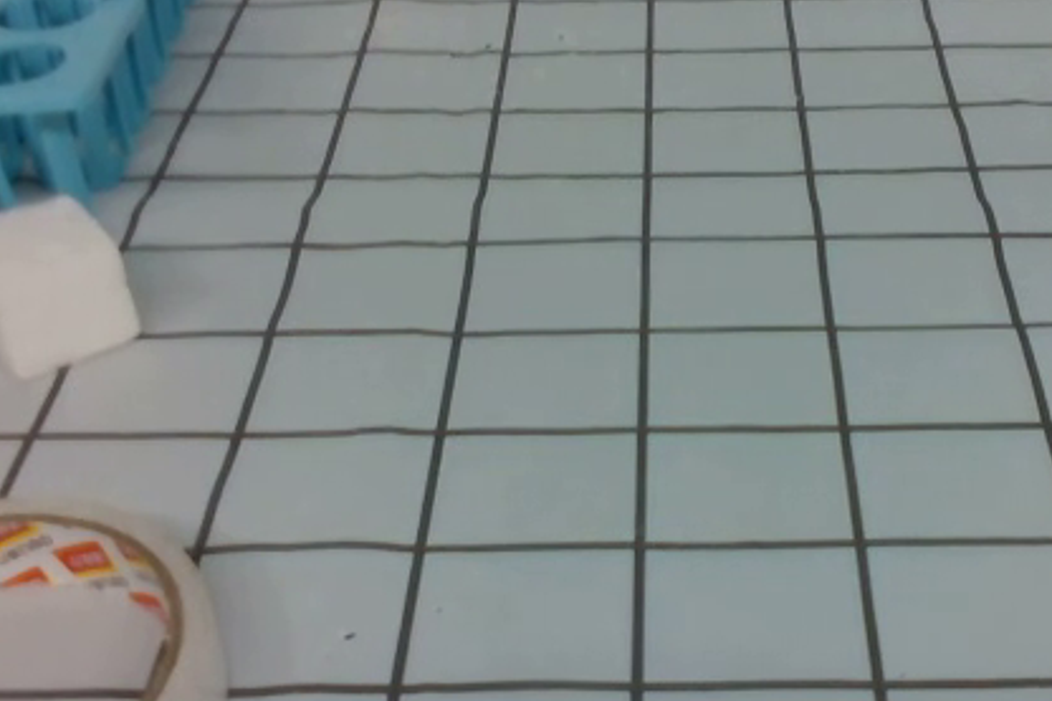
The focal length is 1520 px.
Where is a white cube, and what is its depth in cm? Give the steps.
Location: (41, 279)
Endpoints: (16, 209), (73, 361)
Span in the image = √((73 − 16)² + (361 − 209)²) = 162 px
Actual span ≈ 3.6 cm
Distance = focal length × actual span / span in the image = 1520 × 3.6 / 162 = 33.8 cm
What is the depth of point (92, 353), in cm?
35.7
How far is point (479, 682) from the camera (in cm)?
28.7
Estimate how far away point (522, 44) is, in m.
0.471
